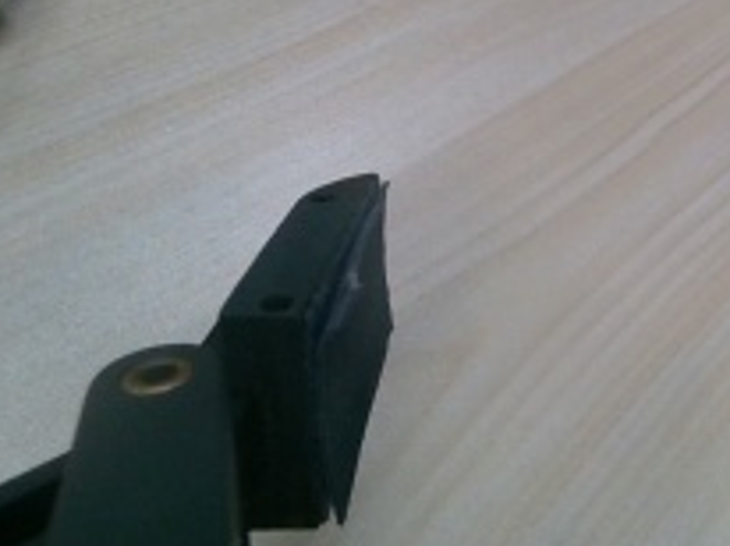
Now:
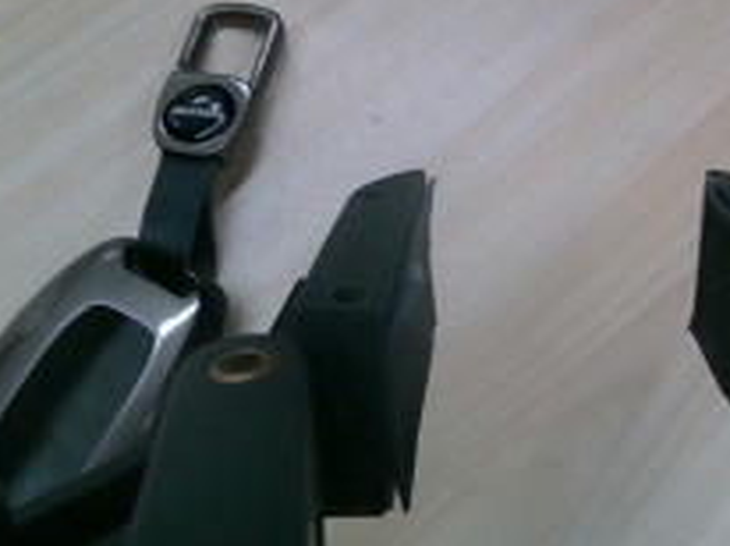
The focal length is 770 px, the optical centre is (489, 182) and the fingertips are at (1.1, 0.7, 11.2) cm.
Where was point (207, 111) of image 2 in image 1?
out of view
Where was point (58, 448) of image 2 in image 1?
out of view
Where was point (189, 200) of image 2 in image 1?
out of view
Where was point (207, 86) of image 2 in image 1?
out of view
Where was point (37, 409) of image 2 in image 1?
out of view
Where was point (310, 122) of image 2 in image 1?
[78, 13]
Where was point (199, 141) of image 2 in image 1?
out of view
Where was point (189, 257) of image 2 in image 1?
out of view
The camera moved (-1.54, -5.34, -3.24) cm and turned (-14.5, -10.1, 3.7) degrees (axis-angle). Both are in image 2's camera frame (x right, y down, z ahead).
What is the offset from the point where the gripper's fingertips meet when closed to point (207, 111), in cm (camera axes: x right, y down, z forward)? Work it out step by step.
Match in image 1: out of view, so can't triangulate
Depth by eye ~ 16.6 cm
Right of the camera = (x - centre x) * depth / focal length = (207 - 489) * 16.6 / 770 = -6.1 cm
Down from the camera = (y - centre y) * depth / focal length = (111 - 182) * 16.6 / 770 = -1.5 cm
Offset = (right, down, depth) - fingertips = (-6.1, -1.5, 16.6) - (1.1, 0.7, 11.2) = (-7.2, -2.2, 5.4) cm
If I closed now, would that point be between the fingertips? no
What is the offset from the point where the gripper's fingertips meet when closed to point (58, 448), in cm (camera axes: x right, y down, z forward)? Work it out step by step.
Match in image 1: out of view, so can't triangulate
Depth by eye ~ 14.3 cm
Right of the camera = (x - centre x) * depth / focal length = (58 - 489) * 14.3 / 770 = -8.0 cm
Down from the camera = (y - centre y) * depth / focal length = (448 - 182) * 14.3 / 770 = 4.9 cm
Offset = (right, down, depth) - fingertips = (-8.0, 4.9, 14.3) - (1.1, 0.7, 11.2) = (-9.1, 4.2, 3.1) cm
If I closed now, would that point be between the fingertips? no
